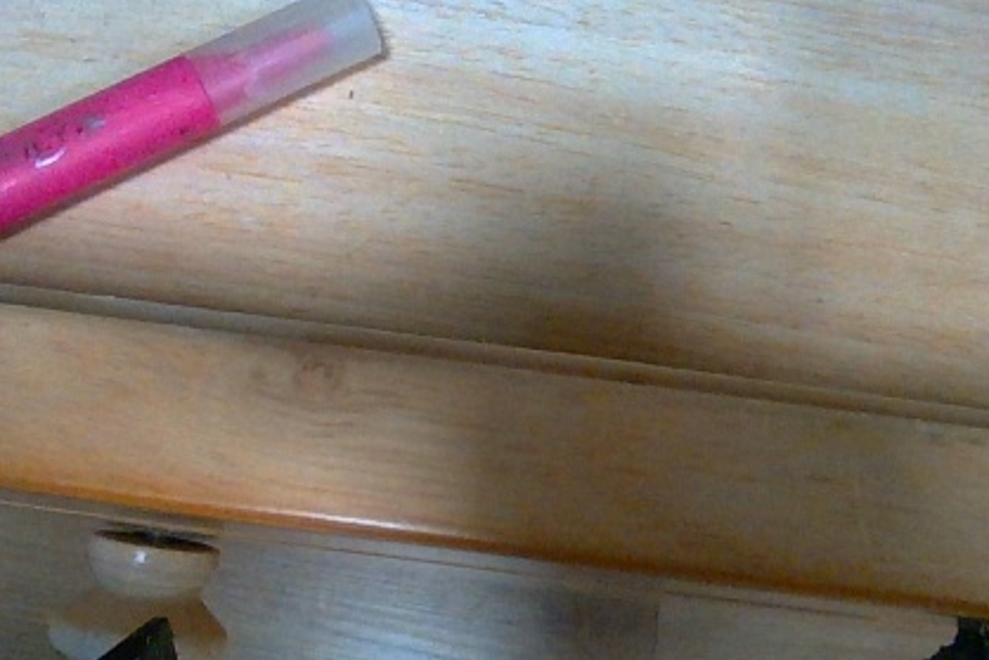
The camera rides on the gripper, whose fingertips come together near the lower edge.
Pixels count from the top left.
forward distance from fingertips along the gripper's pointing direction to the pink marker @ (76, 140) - 8 cm
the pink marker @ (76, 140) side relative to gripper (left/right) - Left
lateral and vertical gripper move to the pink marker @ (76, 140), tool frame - Left 7 cm and up 3 cm
